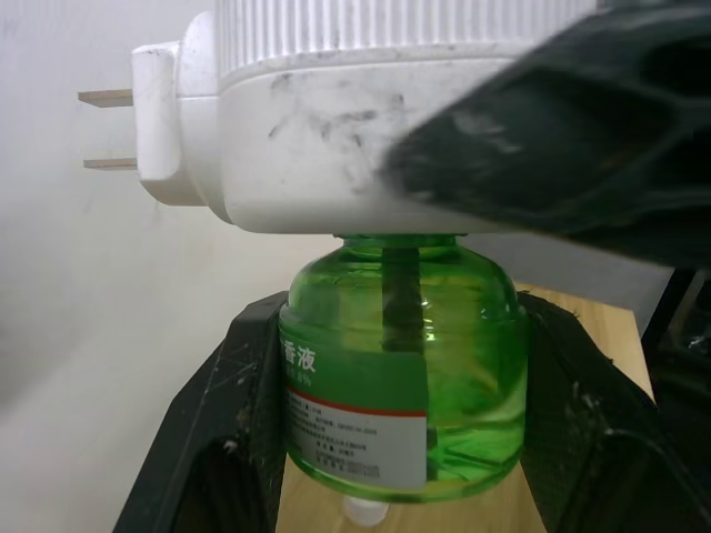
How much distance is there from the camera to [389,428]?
6.4 cm

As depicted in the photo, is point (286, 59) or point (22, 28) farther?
point (22, 28)

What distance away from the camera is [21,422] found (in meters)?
0.179

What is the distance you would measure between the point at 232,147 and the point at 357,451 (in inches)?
1.85

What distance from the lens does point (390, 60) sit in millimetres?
50

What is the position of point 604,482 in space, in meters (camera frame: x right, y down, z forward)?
(0.033, 0.029, 0.058)

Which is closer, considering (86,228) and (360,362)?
(360,362)

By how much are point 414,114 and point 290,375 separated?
44 millimetres

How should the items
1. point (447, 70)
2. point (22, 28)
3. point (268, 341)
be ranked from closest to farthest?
point (447, 70) < point (268, 341) < point (22, 28)

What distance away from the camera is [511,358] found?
0.069m

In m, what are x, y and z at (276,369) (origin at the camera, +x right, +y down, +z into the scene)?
(-0.013, 0.017, 0.073)

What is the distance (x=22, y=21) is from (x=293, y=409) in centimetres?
17.2

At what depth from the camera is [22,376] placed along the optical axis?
176mm

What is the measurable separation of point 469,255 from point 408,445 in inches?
1.24

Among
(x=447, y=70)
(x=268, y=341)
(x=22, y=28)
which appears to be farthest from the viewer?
(x=22, y=28)

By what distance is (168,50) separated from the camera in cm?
6.3

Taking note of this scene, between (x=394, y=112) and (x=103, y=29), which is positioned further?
(x=103, y=29)

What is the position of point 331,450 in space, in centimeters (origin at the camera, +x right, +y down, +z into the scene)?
(-0.4, 2.9, 6.7)

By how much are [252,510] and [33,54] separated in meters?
0.179

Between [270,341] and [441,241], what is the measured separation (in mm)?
32

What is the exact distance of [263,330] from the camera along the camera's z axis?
0.074m

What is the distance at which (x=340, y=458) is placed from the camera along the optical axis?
67 mm

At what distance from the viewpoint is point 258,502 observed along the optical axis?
61 mm
